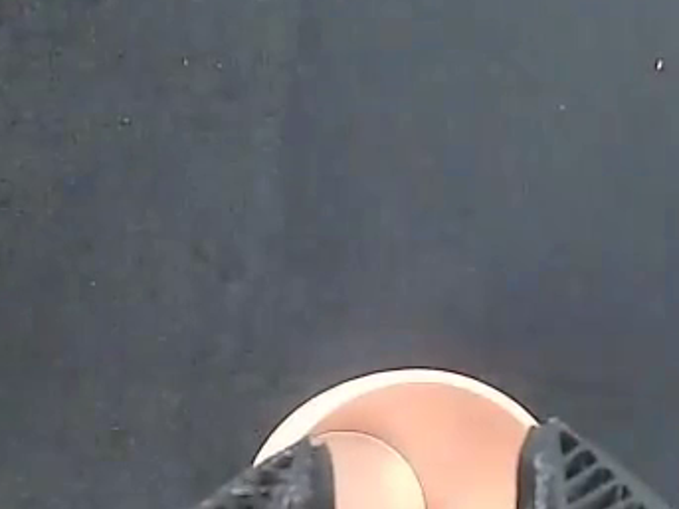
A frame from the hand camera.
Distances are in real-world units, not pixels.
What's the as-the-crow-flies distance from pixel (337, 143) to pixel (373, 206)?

0.024 metres

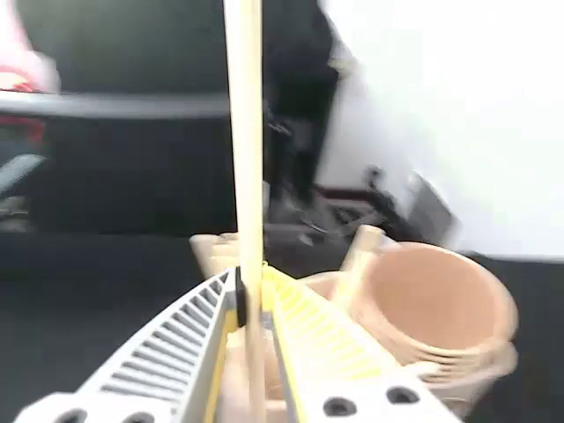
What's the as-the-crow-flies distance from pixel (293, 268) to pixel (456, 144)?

0.934 metres

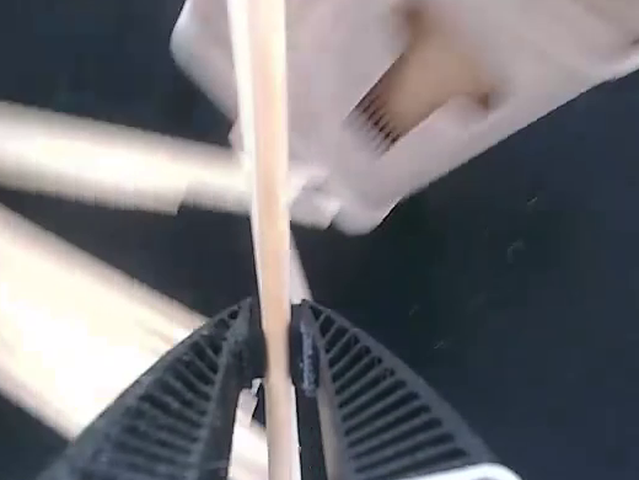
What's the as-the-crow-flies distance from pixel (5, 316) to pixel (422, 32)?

0.194 metres

